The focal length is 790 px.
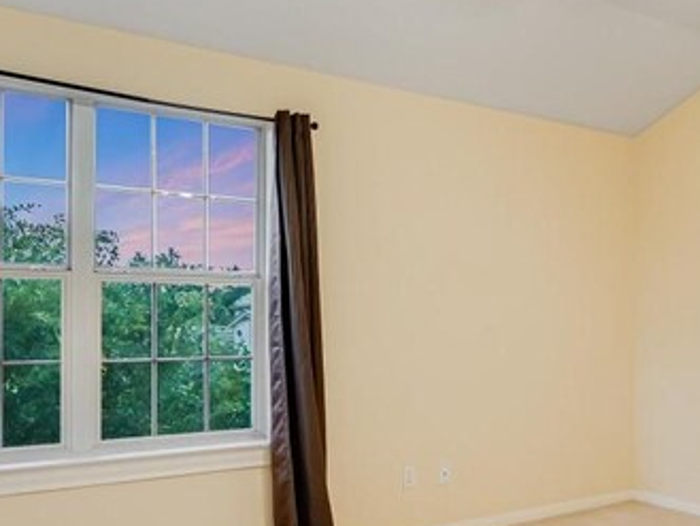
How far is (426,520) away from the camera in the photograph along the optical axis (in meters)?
4.28

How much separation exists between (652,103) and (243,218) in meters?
2.66

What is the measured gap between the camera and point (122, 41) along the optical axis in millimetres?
3717

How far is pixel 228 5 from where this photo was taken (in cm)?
366

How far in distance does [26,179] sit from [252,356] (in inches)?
49.4

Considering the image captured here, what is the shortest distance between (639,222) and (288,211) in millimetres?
2631

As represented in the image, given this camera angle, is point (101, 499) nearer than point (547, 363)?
Yes

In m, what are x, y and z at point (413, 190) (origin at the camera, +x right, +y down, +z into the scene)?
(0.36, -0.39, 4.39)

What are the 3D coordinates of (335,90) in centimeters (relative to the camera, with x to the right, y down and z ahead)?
(-6, -87, 419)

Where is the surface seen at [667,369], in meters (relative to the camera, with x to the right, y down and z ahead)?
(2.07, 0.69, 4.91)

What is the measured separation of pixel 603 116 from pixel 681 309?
1.33m

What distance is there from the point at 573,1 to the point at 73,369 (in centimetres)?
292

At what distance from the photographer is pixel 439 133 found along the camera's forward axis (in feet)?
14.8

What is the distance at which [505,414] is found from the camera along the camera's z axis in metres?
4.60

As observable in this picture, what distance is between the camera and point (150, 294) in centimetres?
384

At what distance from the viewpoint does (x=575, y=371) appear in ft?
16.1

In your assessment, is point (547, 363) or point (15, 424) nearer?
point (15, 424)

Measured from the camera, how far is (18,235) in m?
3.59

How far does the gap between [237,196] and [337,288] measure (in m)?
0.66

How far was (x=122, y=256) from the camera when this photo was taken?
3775 mm

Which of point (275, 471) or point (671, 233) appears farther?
point (671, 233)
